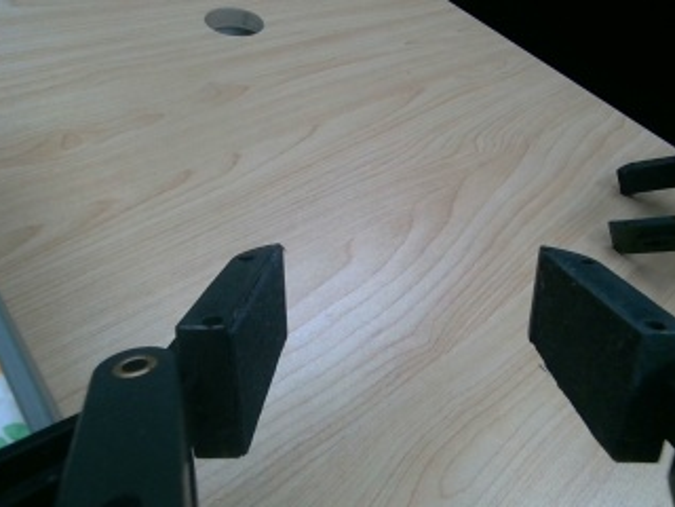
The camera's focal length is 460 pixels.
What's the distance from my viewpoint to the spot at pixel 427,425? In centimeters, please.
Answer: approx. 20.8 centimeters
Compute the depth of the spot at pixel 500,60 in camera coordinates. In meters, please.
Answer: approx. 0.438 meters
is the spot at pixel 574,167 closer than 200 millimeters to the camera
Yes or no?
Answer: no
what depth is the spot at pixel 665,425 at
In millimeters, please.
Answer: approx. 68 millimeters
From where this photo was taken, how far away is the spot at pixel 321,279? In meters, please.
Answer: approx. 0.249 meters
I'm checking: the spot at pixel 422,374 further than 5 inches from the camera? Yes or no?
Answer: yes
